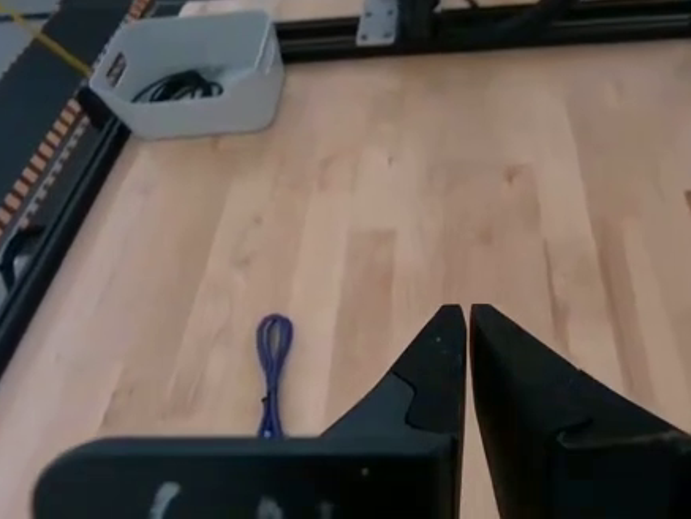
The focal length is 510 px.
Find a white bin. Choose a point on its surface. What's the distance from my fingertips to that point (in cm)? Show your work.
Where the fingertips would meet: pixel (467, 328), depth ≈ 11.0 cm
White bin: pixel (220, 45), depth ≈ 64.6 cm
Forward = object depth - fingertip depth = 64.6 - 11.0 = 53.6 cm
Right of the fingertips ≈ -26.2 cm
Down from the fingertips ≈ -26.5 cm
Straight-line distance = √(forward² + right² + down²) = √(53.6² + (-26.2)² + (-26.5)²) = 65.3 cm
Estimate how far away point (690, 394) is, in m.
0.384
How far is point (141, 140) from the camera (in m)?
0.622
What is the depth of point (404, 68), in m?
0.654
